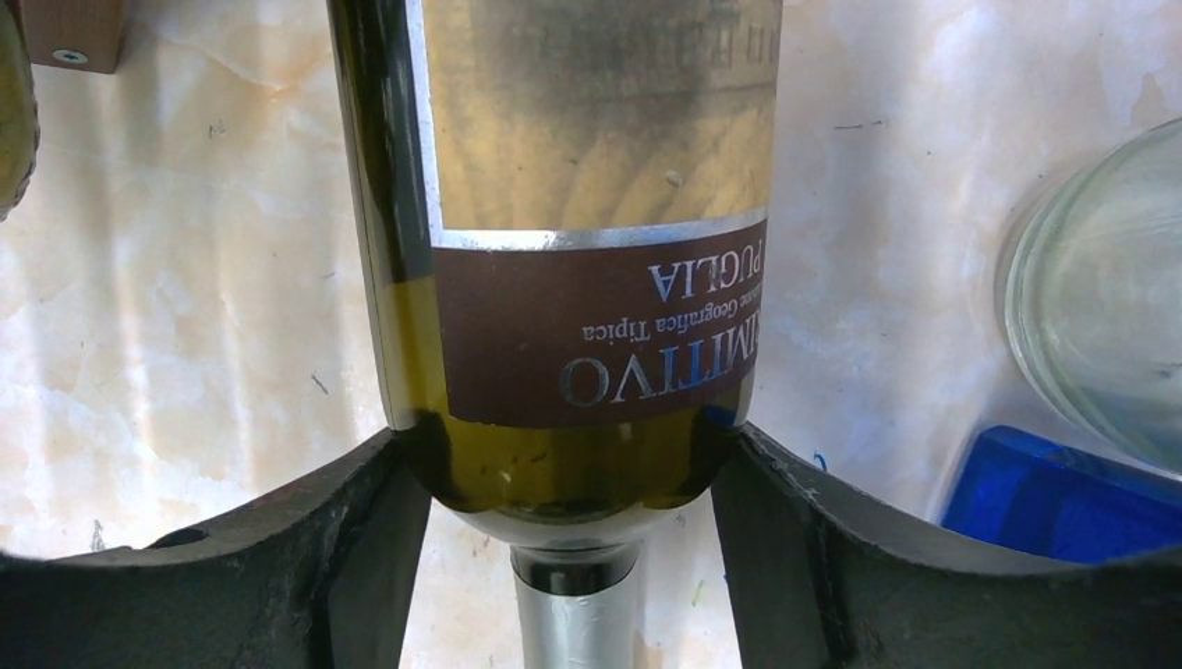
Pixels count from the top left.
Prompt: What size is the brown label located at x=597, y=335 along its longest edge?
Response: close to 5.6 cm

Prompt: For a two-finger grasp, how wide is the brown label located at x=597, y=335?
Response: It's about 2.8 cm across.

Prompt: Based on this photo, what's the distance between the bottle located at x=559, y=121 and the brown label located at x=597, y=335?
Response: Roughly 3.2 cm in a straight line.

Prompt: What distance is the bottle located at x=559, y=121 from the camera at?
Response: 8.4 cm or so.

